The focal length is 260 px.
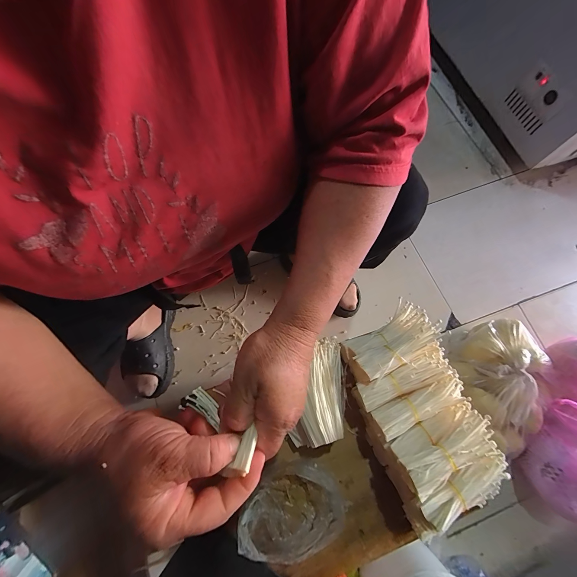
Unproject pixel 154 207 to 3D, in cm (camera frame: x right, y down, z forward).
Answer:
(-10.3, -6.2, 20.1)

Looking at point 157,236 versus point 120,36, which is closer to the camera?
point 120,36

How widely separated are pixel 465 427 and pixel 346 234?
0.271m

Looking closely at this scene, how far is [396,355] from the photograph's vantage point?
0.340m

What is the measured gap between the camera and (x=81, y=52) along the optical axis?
13.5 cm

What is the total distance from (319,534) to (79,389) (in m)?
0.320

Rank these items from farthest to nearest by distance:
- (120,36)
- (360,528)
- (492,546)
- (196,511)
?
(492,546), (360,528), (196,511), (120,36)

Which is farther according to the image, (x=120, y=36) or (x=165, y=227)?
(x=165, y=227)

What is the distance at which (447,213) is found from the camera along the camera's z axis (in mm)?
884

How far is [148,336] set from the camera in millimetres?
610

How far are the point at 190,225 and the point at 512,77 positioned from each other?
1.161 meters

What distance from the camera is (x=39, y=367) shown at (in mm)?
203

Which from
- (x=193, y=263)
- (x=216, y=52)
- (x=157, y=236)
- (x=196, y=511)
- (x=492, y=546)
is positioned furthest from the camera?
(x=492, y=546)

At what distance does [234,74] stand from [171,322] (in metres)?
0.614

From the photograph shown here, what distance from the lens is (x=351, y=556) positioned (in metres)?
0.342

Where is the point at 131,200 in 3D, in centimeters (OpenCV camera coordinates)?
(-11.6, -6.5, 19.3)

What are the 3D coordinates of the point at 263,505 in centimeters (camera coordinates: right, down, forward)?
(-3.4, 28.9, 34.9)

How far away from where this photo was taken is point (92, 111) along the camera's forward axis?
0.483ft

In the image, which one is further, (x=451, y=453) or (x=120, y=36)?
(x=451, y=453)

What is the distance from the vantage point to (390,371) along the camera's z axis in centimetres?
34.0

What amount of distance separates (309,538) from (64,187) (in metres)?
0.434

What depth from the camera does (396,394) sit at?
1.102 ft

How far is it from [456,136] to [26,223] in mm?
1221
